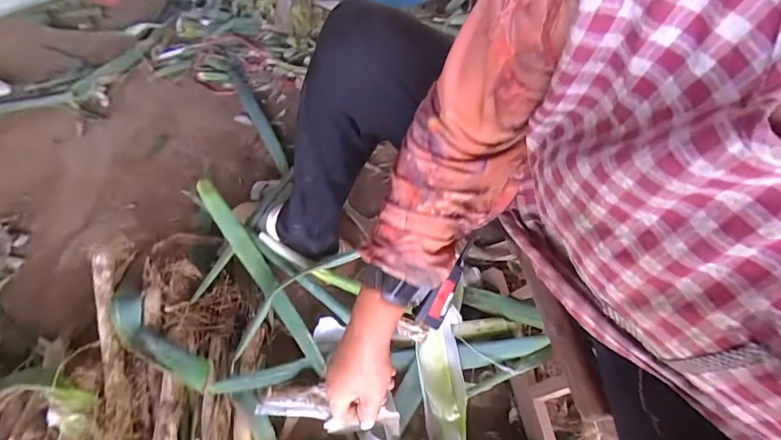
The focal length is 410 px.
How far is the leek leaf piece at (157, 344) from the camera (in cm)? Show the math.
Edge pixels: (112, 300), (203, 390)
True span ≈ 17.8 cm
Span in pixels = √((203 − 112)² + (390 − 300)²) = 128 px
Depth = focal length × true span / span in pixels = 410 × 17.8 / 128 = 57.0 cm
